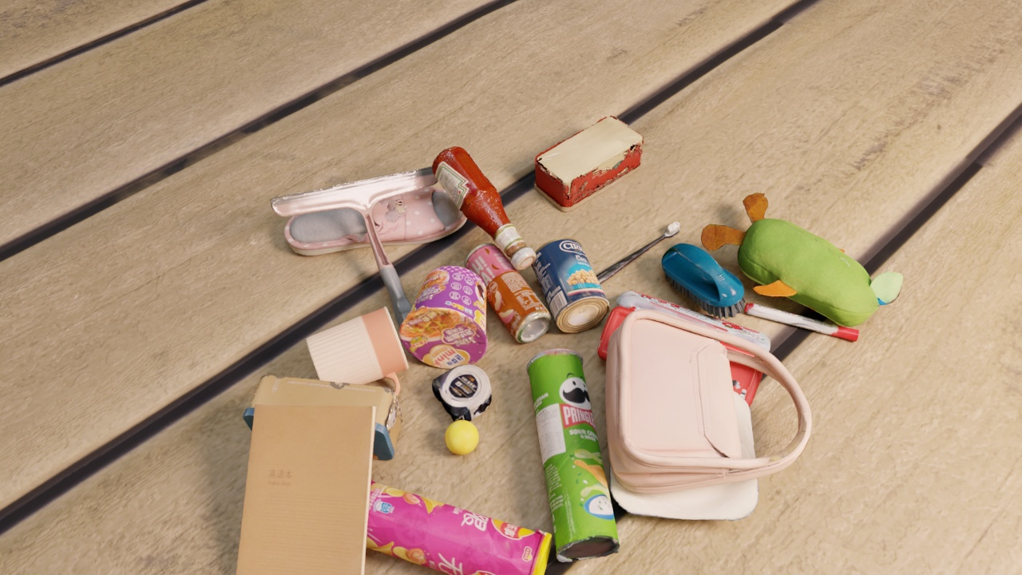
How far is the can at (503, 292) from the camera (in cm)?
99.0
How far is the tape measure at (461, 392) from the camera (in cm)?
90.9
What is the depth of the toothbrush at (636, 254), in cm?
105.5
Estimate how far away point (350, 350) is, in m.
0.878
